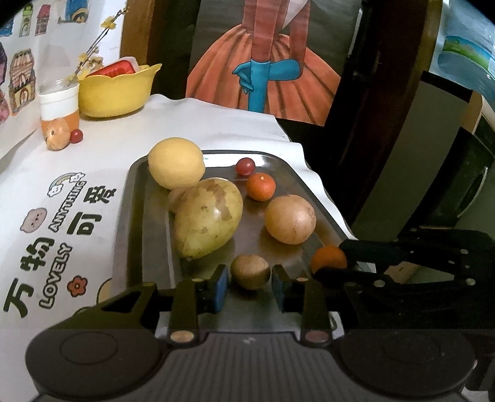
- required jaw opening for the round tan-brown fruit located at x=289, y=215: 4.6 cm.
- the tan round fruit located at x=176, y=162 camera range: 21.7 cm.
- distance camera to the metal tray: 17.4 cm.
